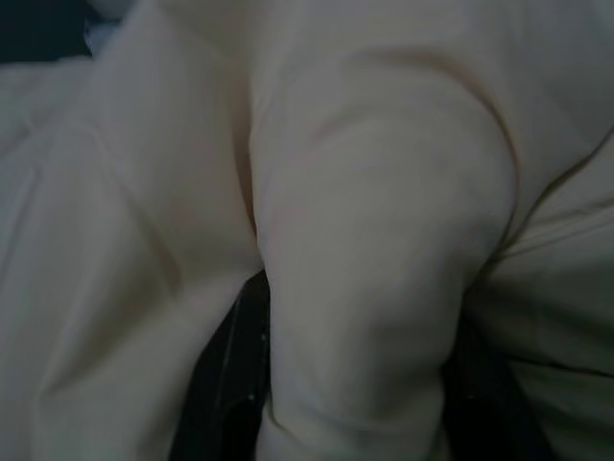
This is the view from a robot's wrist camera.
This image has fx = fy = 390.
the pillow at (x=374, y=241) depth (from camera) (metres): 0.062
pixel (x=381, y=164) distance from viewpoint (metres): 0.067
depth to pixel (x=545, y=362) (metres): 0.083
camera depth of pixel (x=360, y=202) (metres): 0.064
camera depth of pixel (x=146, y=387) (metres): 0.078
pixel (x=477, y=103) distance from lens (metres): 0.076
